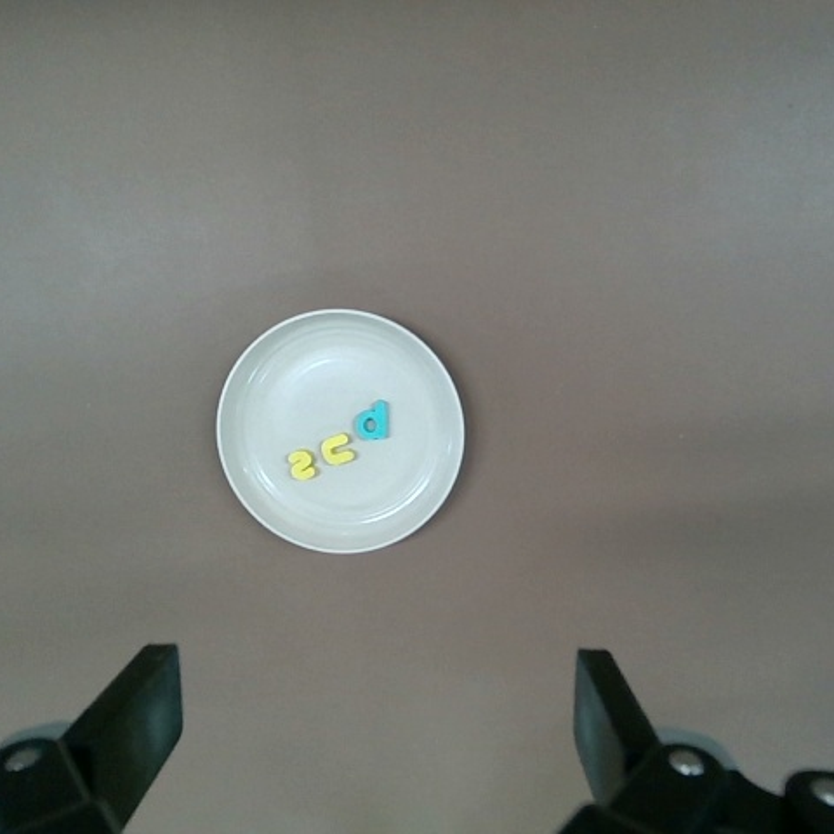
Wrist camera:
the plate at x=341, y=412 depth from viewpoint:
555mm
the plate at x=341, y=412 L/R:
left
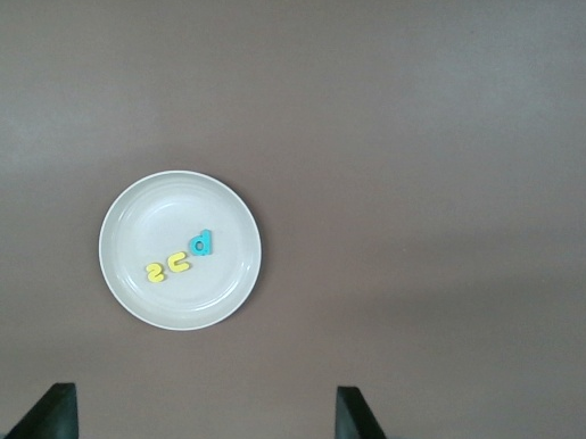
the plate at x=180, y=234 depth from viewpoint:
553mm
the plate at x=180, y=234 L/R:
left
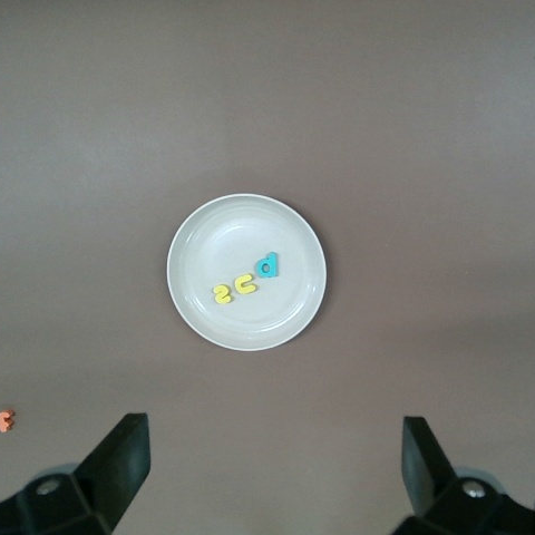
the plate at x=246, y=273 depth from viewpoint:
555mm
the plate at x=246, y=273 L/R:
left
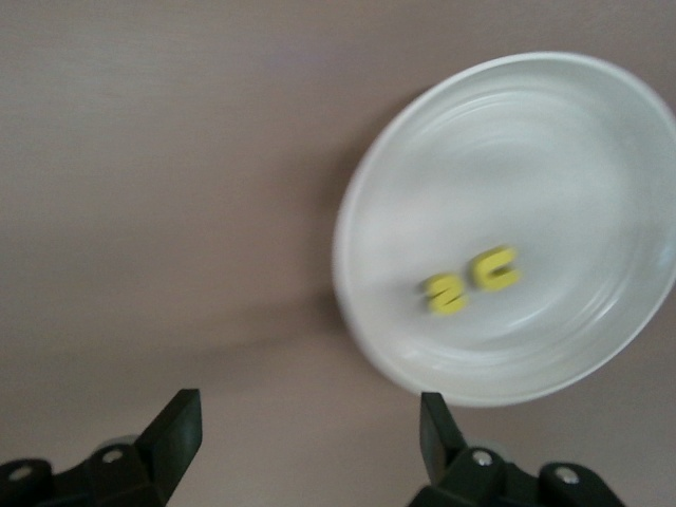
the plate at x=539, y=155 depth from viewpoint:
227mm
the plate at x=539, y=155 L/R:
right
